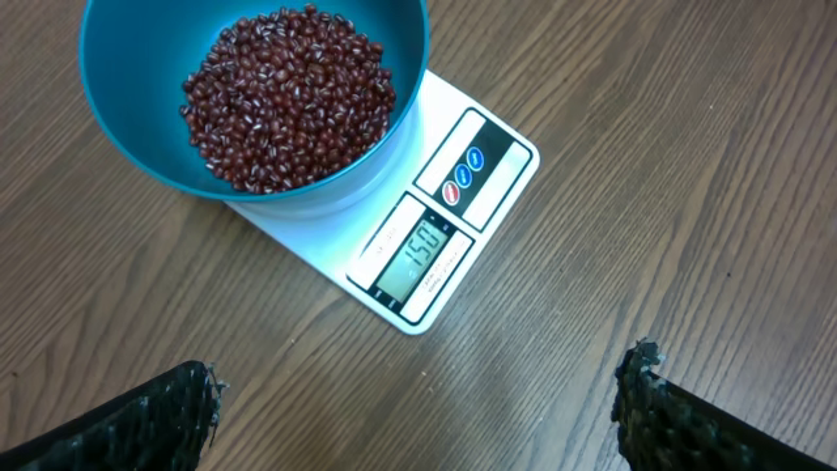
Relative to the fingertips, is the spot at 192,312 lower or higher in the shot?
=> Higher.
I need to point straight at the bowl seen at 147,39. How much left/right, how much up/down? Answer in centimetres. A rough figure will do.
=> 15 cm to the left, 7 cm up.
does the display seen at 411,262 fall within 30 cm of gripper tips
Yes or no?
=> Yes.
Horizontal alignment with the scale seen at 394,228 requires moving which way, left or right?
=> Left.
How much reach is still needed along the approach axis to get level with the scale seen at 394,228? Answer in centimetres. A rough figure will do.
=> 17 cm.
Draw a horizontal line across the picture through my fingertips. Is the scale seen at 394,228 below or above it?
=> Above.
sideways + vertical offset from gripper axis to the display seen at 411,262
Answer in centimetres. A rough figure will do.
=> 1 cm to the left, 6 cm down.
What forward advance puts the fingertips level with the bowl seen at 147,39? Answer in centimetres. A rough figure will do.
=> 18 cm.
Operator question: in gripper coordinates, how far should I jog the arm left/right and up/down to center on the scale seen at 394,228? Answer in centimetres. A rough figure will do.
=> 2 cm to the left, 4 cm down.
